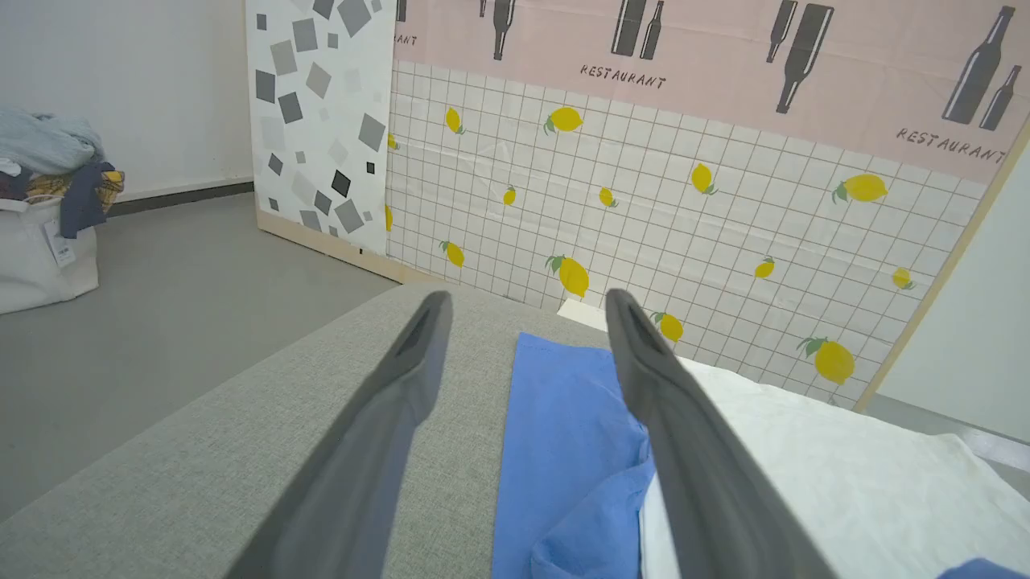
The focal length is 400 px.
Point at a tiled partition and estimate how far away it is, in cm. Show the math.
Location: (684, 202)
Opposite edges: (387, 163), (923, 297)
Span in the image = √((923 - 387)² + (297 - 163)²) = 552 px
Real span ≈ 125.0 cm
Depth = focal length × real span / span in the image = 400 × 125.0 / 552 = 90.6 cm
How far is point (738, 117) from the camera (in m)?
0.758
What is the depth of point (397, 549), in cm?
21.3
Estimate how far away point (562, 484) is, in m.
0.261
